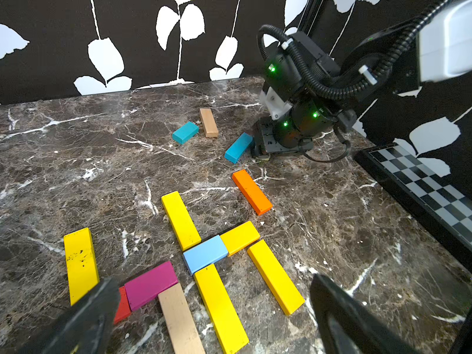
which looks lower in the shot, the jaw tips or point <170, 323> point <170, 323>
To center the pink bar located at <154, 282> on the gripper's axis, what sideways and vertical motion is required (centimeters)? 7.2 cm to the left, 14.1 cm down
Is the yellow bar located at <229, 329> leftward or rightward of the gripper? right
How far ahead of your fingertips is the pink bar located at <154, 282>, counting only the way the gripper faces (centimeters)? 10.2 cm
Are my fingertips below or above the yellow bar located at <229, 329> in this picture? above
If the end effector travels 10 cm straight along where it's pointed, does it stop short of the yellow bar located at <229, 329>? no
